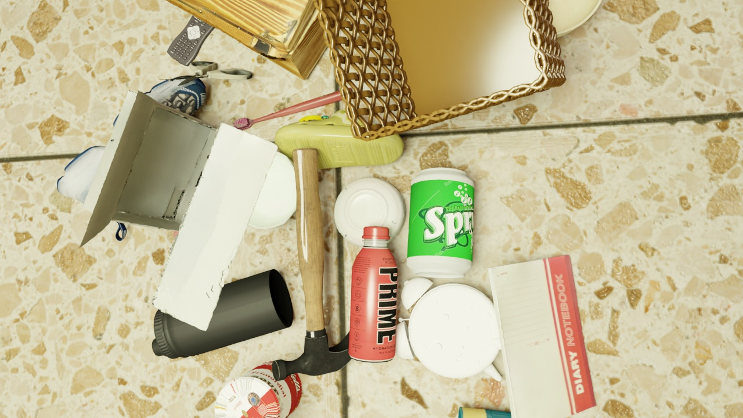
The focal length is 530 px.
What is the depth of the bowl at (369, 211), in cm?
76.6
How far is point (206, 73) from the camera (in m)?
0.768
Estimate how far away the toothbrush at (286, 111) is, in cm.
81.2
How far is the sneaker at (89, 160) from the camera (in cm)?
80.7
